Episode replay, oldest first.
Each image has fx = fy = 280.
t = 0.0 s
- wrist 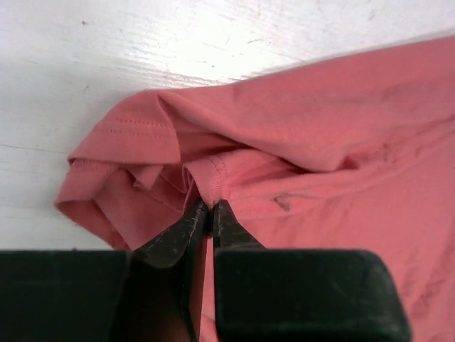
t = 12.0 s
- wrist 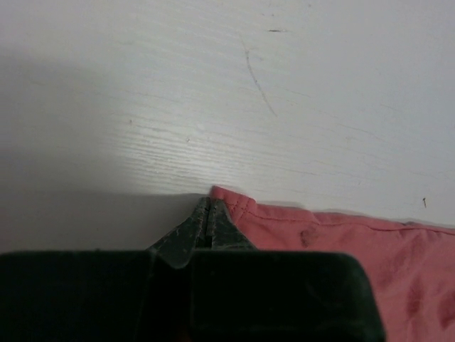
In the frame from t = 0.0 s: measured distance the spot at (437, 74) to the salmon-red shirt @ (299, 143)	5.4 inches
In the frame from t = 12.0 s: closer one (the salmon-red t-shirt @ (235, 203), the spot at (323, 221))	the salmon-red t-shirt @ (235, 203)
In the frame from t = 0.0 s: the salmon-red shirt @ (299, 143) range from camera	7.1 inches
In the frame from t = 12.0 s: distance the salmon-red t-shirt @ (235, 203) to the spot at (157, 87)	2.9 inches
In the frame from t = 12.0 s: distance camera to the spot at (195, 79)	5.6 inches
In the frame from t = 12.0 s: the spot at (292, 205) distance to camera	6.9 inches
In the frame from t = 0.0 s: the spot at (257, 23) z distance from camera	7.0 inches
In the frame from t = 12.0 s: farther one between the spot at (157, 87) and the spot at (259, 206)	the spot at (259, 206)
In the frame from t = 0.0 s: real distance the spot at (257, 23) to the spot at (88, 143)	5.0 inches
